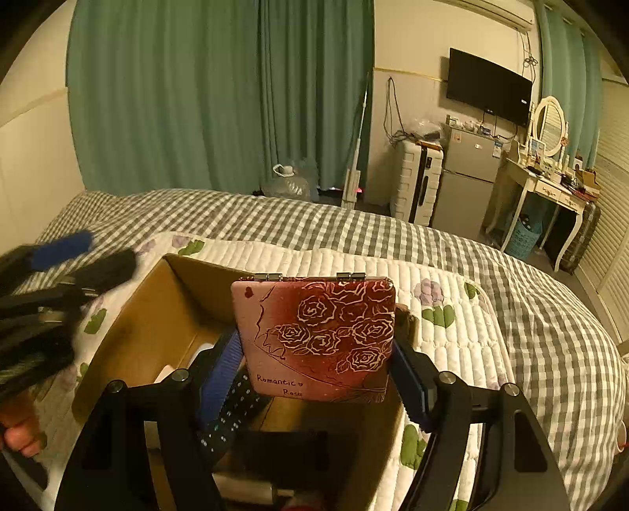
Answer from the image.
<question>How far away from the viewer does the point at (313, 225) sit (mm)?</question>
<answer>Maybe 375 mm.</answer>
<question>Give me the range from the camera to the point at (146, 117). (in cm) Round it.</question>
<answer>It's about 79 cm away.</answer>
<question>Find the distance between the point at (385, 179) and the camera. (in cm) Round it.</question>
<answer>Depth: 180 cm.</answer>
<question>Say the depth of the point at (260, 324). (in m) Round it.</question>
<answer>It's about 0.10 m away.</answer>
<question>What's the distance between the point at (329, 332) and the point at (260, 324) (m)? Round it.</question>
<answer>The distance is about 0.03 m.</answer>
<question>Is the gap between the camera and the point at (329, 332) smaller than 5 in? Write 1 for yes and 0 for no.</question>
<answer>1</answer>
